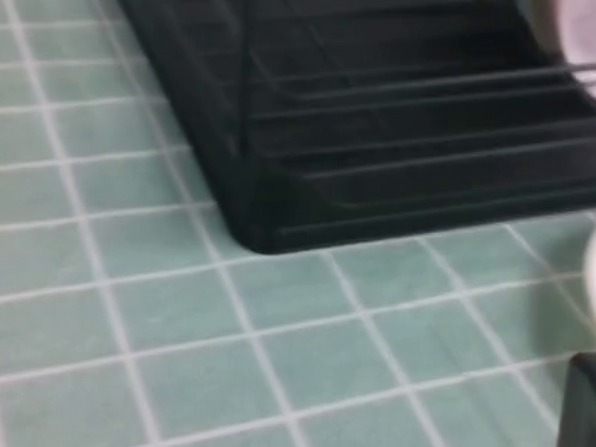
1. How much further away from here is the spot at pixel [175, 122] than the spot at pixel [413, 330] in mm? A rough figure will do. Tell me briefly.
The gap is 102 mm.
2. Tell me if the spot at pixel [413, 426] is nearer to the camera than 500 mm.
yes
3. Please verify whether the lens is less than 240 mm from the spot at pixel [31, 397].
no
